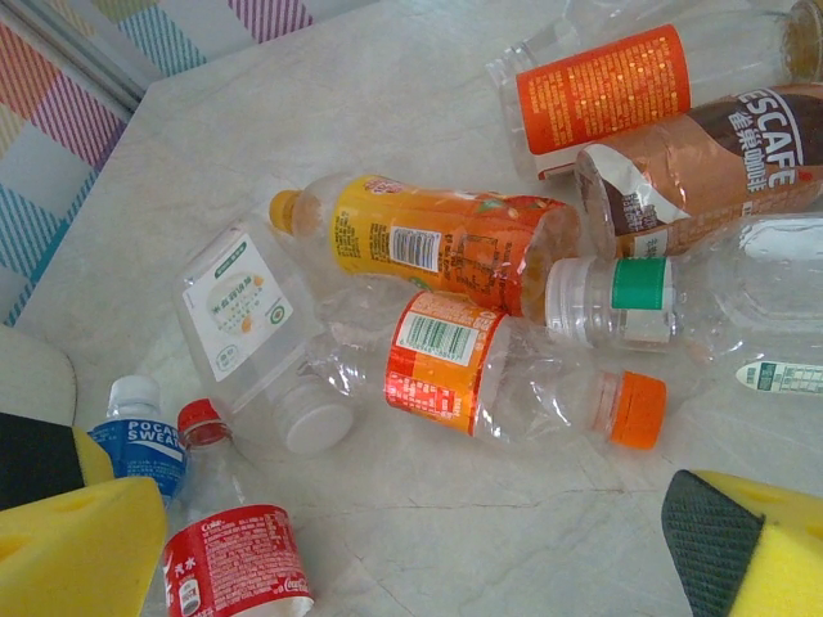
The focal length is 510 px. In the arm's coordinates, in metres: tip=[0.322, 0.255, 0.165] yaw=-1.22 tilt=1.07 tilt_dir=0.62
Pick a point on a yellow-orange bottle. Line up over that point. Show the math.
Yellow-orange bottle: at (437, 244)
Spot straight below the gripper: (573, 564)
Error right in the picture ~ -0.028 m
Error up in the picture ~ 0.135 m
Picture right, in the arm's axes = (cos(yaw), sin(yaw)) = (cos(-1.22), sin(-1.22)) = (0.344, -0.939)
Picture up, in the arm's axes = (-sin(yaw), cos(yaw)) = (0.939, 0.344)
Move = error right * picture right + error up * picture up = -0.028 * (0.344, -0.939) + 0.135 * (0.939, 0.344) = (0.117, 0.073) m
New position = tip + move = (0.322, 0.255) + (0.117, 0.073) = (0.439, 0.328) m
Length of the move = sqrt(0.117**2 + 0.073**2) = 0.138 m
Lined up already (within 0.02 m)? 0.138 >= 0.02, so no
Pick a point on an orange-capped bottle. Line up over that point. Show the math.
Orange-capped bottle: at (515, 379)
Spot straight below the gripper: (573, 564)
Error right in the picture ~ -0.003 m
Error up in the picture ~ 0.065 m
Picture right, in the arm's axes = (cos(yaw), sin(yaw)) = (cos(-1.22), sin(-1.22)) = (0.344, -0.939)
Picture up, in the arm's axes = (-sin(yaw), cos(yaw)) = (0.939, 0.344)
Move = error right * picture right + error up * picture up = -0.003 * (0.344, -0.939) + 0.065 * (0.939, 0.344) = (0.060, 0.025) m
New position = tip + move = (0.322, 0.255) + (0.060, 0.025) = (0.382, 0.280) m
Length of the move = sqrt(0.060**2 + 0.025**2) = 0.065 m
Lined up already (within 0.02 m)? 0.065 >= 0.02, so no
